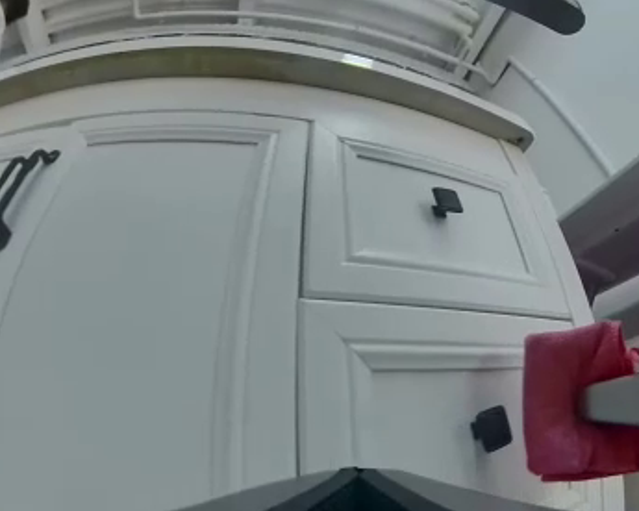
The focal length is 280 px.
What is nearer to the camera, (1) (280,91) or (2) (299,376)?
(2) (299,376)

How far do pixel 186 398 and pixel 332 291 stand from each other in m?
0.12

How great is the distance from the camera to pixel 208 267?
20.1 centimetres

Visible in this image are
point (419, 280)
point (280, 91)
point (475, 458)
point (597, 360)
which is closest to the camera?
point (597, 360)

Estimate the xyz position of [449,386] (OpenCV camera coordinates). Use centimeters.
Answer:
(9.3, 9.1, 17.1)

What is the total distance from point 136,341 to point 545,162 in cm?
184.5

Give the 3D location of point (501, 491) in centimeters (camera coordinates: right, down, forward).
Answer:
(13.2, 16.7, 12.9)

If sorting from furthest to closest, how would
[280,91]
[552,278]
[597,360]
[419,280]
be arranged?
1. [280,91]
2. [552,278]
3. [419,280]
4. [597,360]

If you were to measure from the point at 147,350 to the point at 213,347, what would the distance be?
0.04 metres

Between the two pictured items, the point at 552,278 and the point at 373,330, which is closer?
the point at 373,330

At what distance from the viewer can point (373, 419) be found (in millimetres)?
152

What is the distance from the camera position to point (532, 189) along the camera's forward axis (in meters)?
0.35

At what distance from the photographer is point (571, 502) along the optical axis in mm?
121

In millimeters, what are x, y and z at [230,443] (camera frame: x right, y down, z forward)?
(-55, 104, 135)

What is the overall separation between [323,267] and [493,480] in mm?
208

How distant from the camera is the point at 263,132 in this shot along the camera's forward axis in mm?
294

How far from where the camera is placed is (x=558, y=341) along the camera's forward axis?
13.7 centimetres

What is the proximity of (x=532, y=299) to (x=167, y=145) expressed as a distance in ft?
1.28

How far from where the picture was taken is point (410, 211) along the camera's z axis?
266mm

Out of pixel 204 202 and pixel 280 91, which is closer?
pixel 204 202

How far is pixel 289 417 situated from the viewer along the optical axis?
14.7cm

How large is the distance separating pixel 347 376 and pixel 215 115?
29.8 centimetres

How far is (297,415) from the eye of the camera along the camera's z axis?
0.15m
